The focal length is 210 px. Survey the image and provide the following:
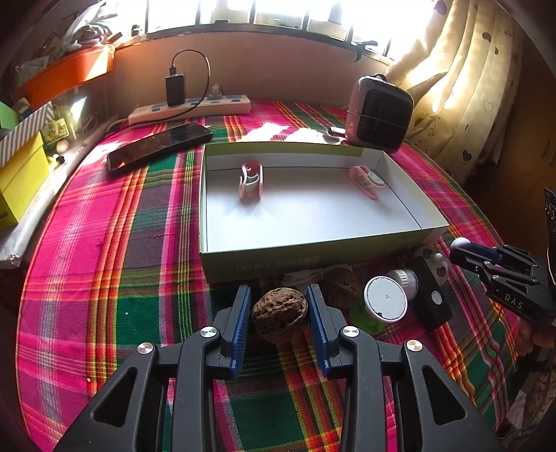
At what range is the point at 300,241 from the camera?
17.9 cm

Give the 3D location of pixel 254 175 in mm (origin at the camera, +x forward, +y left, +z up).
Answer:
(213, 24, 63)

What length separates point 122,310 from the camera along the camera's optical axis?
0.388ft

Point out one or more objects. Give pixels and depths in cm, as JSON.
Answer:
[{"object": "brown walnut", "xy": [279, 318], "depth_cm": 9.7}, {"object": "phone", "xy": [159, 146], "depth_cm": 24.1}, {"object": "black remote", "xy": [431, 296], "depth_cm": 13.5}, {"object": "white-capped green bottle", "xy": [384, 303], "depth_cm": 11.8}, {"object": "open green-and-white box", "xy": [312, 258], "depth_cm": 14.6}, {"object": "power strip", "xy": [223, 107], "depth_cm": 35.3}]

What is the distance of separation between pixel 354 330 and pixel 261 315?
46mm

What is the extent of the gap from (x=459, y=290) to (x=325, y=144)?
23.3 centimetres

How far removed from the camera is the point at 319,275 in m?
0.148

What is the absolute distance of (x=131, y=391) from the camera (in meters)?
0.045

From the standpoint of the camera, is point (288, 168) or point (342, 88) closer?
point (288, 168)

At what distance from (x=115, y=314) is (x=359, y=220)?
233mm

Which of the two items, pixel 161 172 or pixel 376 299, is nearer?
pixel 376 299

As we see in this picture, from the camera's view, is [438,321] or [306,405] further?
[438,321]

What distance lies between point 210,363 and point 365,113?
0.368 metres

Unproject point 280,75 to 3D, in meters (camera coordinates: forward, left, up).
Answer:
(0.448, -0.006, 0.422)

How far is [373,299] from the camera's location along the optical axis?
0.119 metres

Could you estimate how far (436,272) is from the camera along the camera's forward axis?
0.158m

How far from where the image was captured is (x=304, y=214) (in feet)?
0.659

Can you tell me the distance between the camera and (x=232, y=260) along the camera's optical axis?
0.127m
